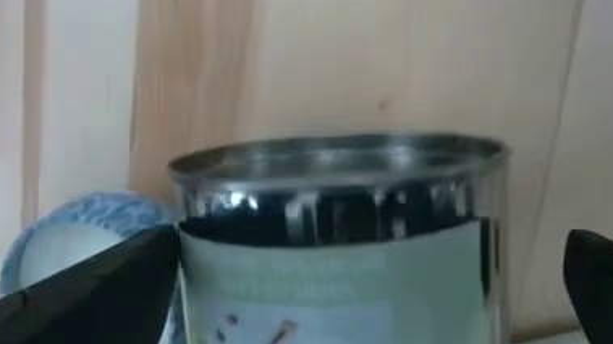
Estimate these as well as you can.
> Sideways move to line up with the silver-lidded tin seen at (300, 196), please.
1.4 centimetres left.
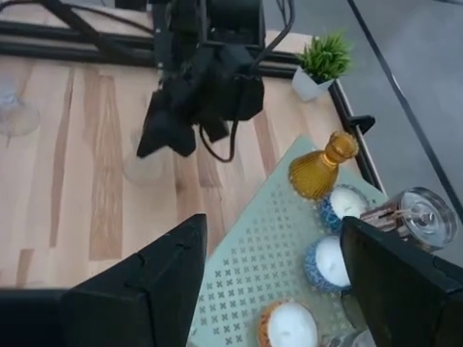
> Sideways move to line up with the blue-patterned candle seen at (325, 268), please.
7.9 centimetres right.
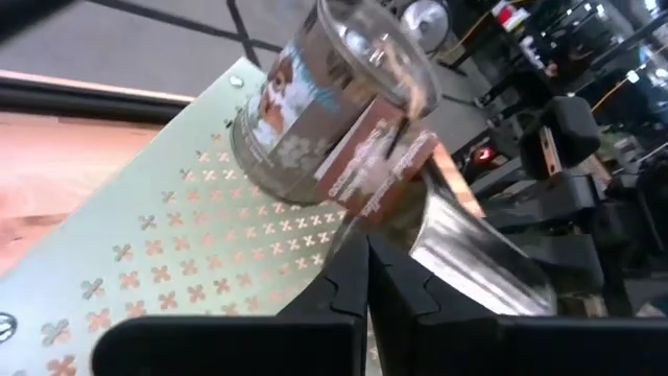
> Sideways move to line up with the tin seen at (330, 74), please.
1.3 centimetres left.
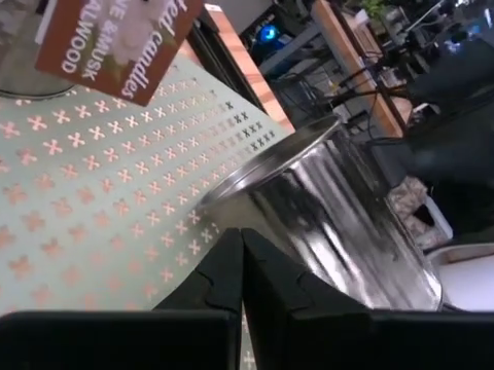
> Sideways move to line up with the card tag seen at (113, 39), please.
4.0 centimetres left.
